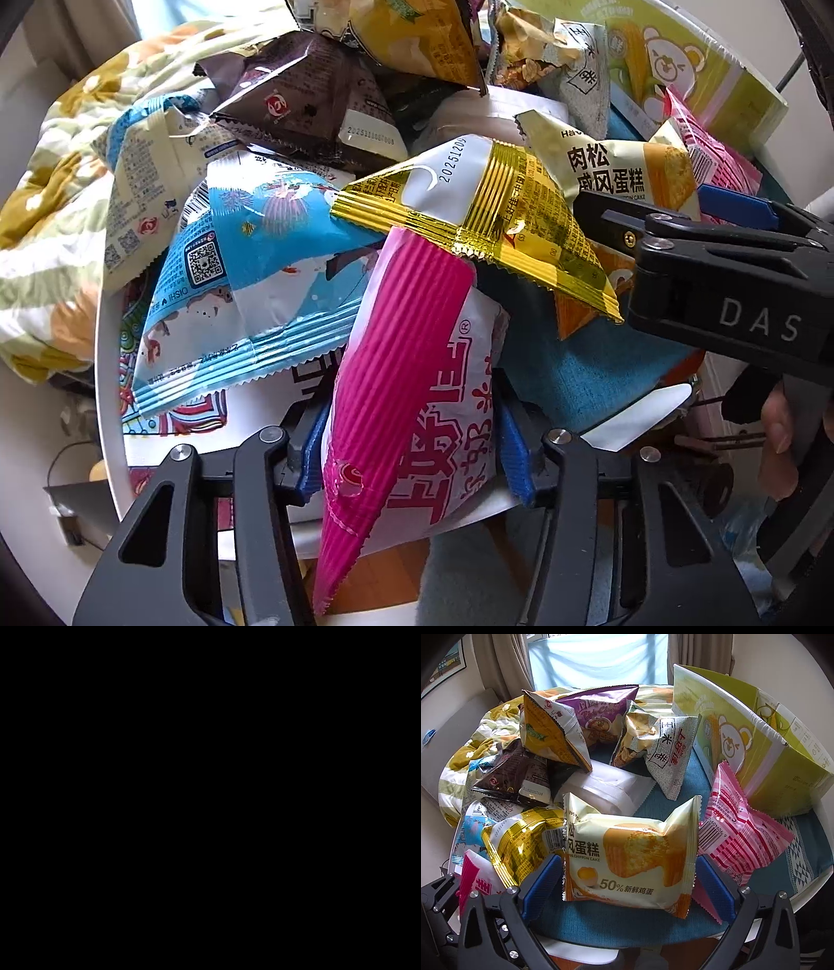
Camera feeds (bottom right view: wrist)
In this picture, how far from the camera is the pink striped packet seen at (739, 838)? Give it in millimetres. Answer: about 90 millimetres
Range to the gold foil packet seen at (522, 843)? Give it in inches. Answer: about 3.9 inches
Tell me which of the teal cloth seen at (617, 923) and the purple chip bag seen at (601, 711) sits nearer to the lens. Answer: the teal cloth
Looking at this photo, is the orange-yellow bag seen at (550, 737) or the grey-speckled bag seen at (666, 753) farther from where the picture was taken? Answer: the grey-speckled bag
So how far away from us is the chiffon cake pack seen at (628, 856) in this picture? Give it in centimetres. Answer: about 9.6 centimetres
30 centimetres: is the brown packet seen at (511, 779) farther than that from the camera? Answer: no
